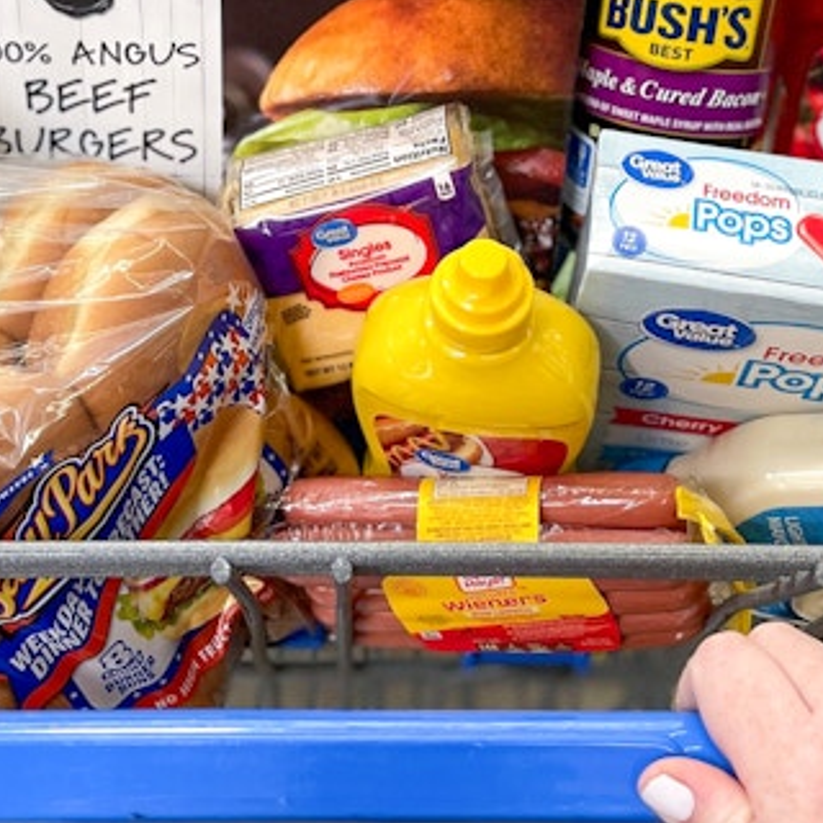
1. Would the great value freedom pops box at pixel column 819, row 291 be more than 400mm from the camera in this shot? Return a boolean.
True
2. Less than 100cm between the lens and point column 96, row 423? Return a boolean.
True
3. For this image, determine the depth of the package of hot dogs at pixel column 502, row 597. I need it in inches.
The depth is 25.8in.
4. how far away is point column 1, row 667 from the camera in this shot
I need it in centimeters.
64.9cm.
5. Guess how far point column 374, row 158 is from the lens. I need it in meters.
About 0.719m from the camera.
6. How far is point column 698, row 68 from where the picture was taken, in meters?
The camera is 0.713m from point column 698, row 68.
